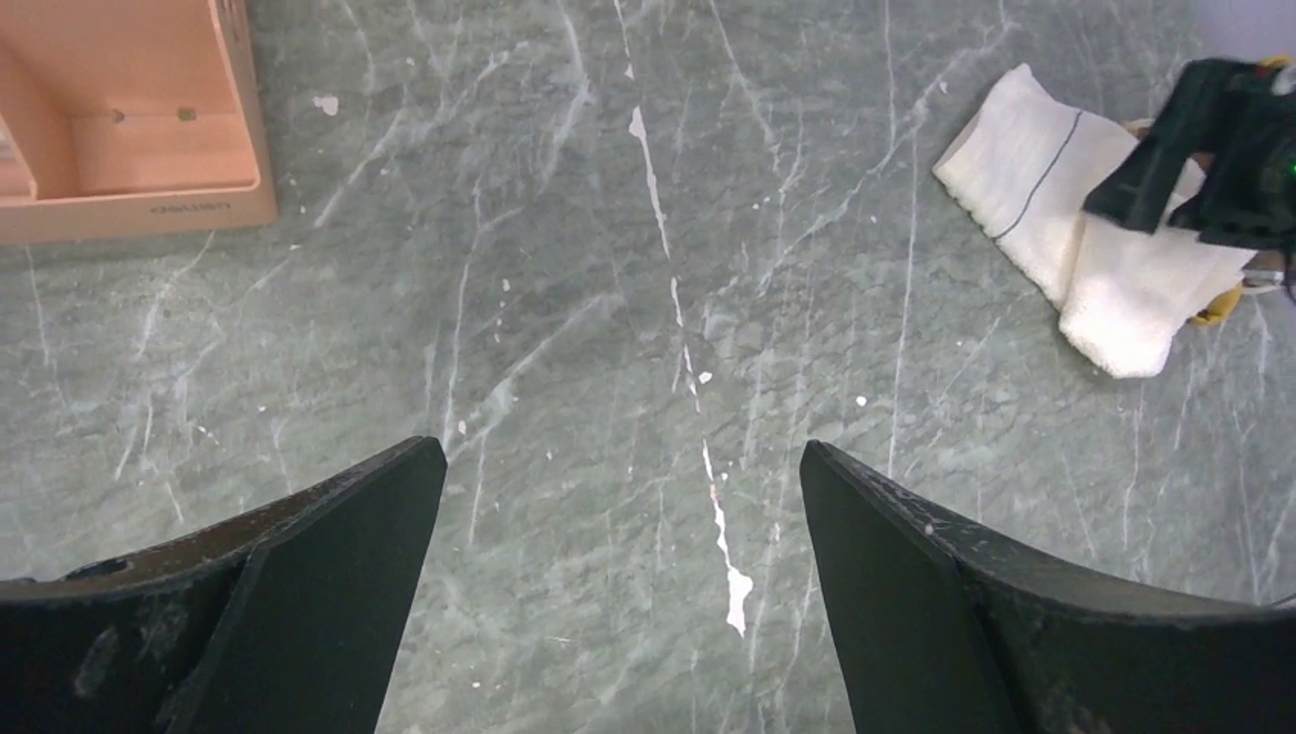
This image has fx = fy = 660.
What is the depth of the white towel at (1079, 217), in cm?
51.1
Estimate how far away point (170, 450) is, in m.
0.30
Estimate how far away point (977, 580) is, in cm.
7.3
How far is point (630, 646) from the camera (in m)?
0.36
